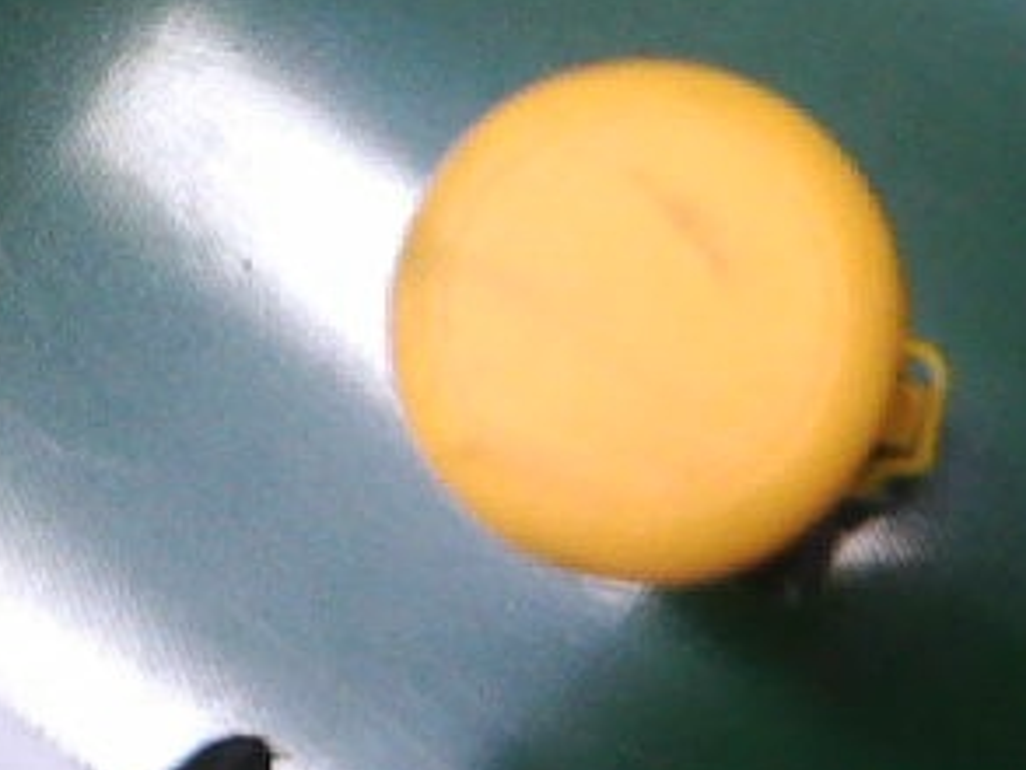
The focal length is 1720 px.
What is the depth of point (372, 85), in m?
0.206
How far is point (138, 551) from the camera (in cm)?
19.8
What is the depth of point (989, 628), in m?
0.194
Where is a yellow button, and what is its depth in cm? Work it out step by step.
Position in the image: (649, 278)
Edge pixels: (588, 568), (712, 72)
Size in pixels = sqrt((712 - 588)^2 + (568 - 72)^2) = 511 px
Actual size ≈ 3.5 cm
Distance = focal length * actual size / size in pixels = 1720 * 3.5 / 511 = 11.8 cm
